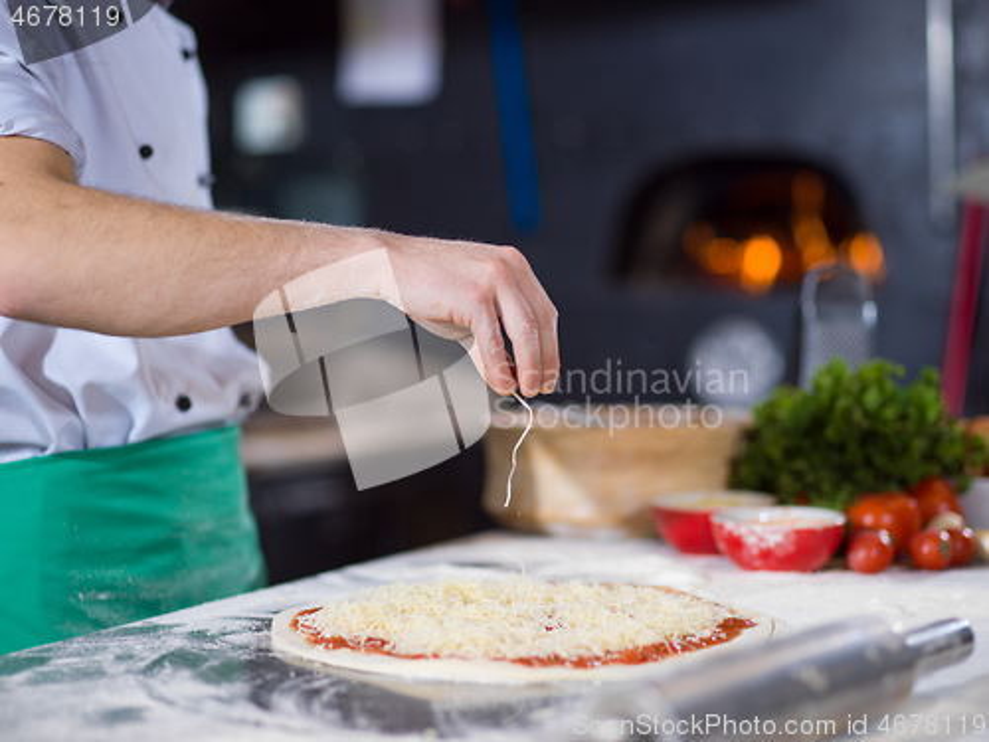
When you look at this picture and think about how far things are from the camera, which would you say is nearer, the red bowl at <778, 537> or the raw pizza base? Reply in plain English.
The raw pizza base is nearer.
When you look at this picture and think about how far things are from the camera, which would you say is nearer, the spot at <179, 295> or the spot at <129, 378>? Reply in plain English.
The spot at <179, 295> is nearer.
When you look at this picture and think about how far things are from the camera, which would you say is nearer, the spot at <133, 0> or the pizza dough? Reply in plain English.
The pizza dough is nearer.
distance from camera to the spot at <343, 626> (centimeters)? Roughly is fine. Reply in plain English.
The camera is 101 centimetres from the spot at <343, 626>.
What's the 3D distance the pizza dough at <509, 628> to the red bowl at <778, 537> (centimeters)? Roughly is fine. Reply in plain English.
Around 32 centimetres.
